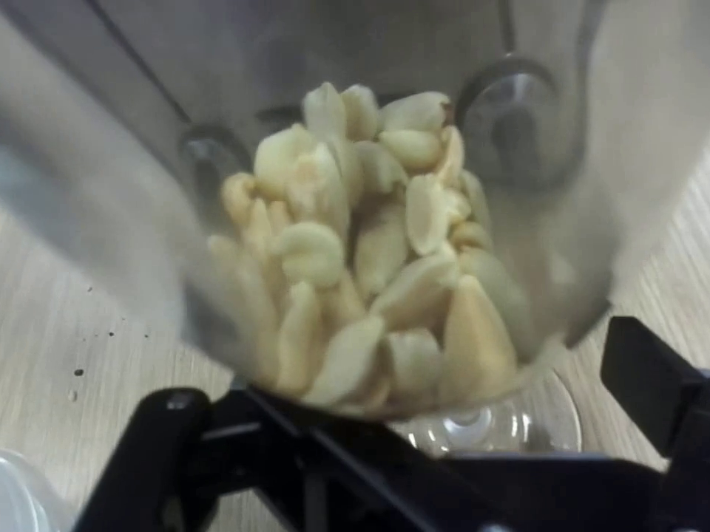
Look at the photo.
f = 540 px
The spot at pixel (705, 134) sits 236 millimetres from the camera.
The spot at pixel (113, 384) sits 254 millimetres from the camera.
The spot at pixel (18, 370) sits 276 millimetres from the camera.
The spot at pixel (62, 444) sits 246 millimetres from the camera.
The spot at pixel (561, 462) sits 95 millimetres from the camera.
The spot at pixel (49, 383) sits 265 millimetres from the camera.
